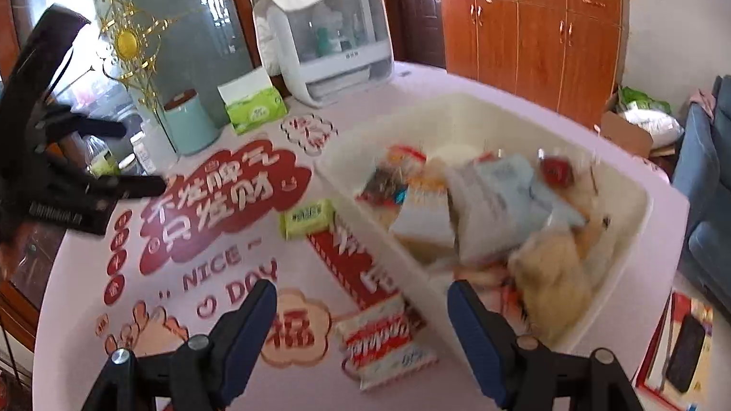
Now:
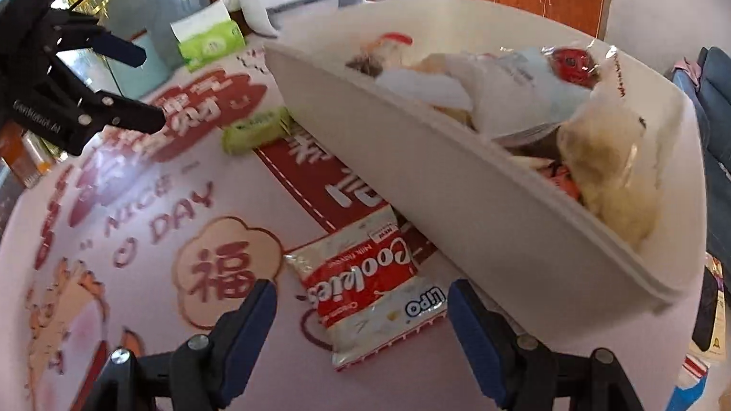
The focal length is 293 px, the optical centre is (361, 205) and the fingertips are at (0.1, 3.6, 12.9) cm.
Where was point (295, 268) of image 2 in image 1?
[341, 332]
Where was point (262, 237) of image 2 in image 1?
[316, 309]
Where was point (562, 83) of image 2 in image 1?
[535, 200]
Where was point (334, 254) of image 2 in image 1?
[364, 324]
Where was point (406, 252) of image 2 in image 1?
[407, 326]
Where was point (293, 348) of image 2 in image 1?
[336, 379]
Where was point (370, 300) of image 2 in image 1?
[383, 355]
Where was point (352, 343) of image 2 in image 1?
[372, 377]
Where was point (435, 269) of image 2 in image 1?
[424, 337]
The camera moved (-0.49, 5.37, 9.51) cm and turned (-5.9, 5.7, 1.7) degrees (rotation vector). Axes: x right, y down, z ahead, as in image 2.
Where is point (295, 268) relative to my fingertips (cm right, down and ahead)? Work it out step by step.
Same point in image 1: (341, 332)
Lens distortion: too large to triangulate
Estimated depth ≈ 15.2 cm
Right of the camera ≈ -3.5 cm
Down from the camera ≈ 3.4 cm
From the fingertips = (right, down, depth) − fingertips = (-3.5, 3.4, 15.2) − (0.1, 3.6, 12.9) = (-3.6, -0.2, 2.3) cm
Would closing now pinch that exact spot? no
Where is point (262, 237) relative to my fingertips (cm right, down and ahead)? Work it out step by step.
Same point in image 1: (316, 309)
Lens distortion: too large to triangulate
Estimated depth ≈ 18.0 cm
Right of the camera ≈ -6.4 cm
Down from the camera ≈ 2.0 cm
From the fingertips = (right, down, depth) − fingertips = (-6.4, 2.0, 18.0) − (0.1, 3.6, 12.9) = (-6.5, -1.6, 5.1) cm
Would closing now pinch that exact spot? no
